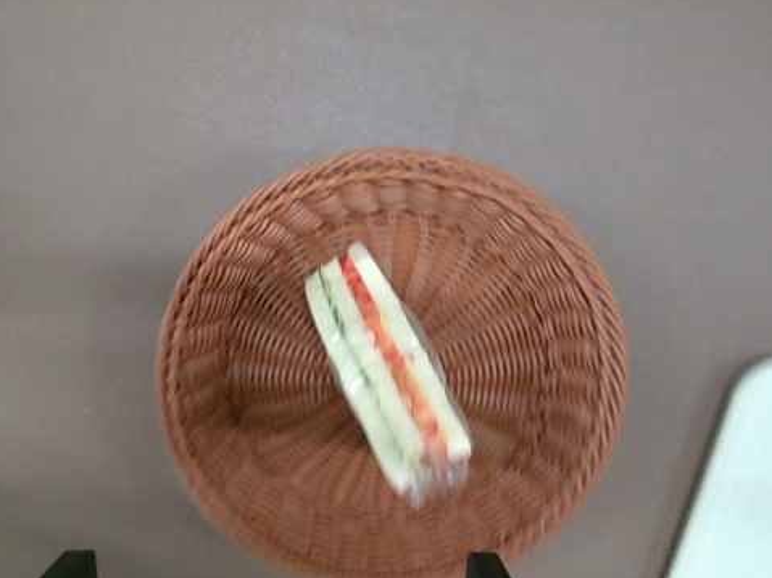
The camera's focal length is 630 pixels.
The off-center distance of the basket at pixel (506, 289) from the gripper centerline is 129mm right.
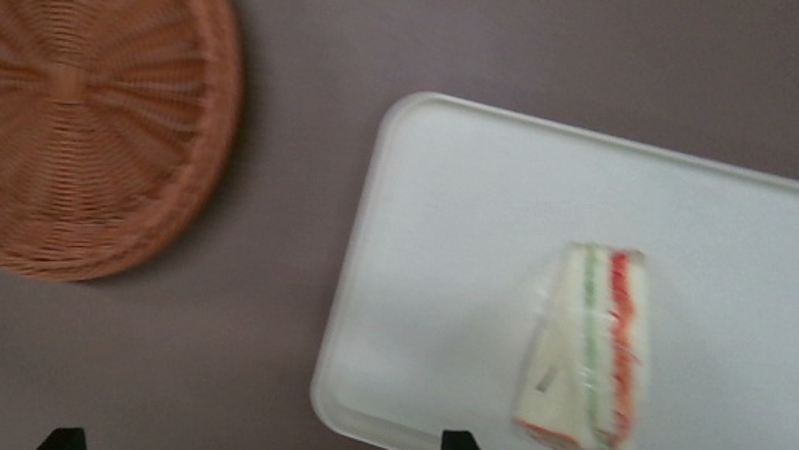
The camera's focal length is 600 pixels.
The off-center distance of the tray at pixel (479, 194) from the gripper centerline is 133mm right.
